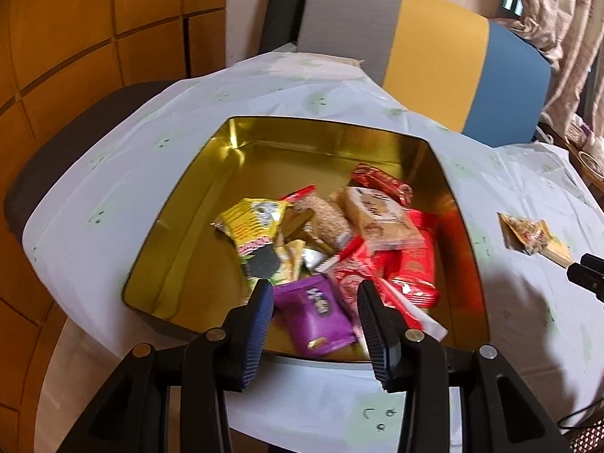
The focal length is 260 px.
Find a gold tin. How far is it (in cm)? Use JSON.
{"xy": [182, 243], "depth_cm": 23.4}
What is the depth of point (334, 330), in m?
0.171
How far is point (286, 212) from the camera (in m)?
0.238
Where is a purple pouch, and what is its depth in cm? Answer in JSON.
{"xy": [317, 314], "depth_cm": 17.2}
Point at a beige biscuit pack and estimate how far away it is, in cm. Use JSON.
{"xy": [382, 222], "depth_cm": 22.2}
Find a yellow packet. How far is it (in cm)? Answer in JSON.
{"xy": [253, 222], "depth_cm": 21.8}
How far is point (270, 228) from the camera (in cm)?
22.3
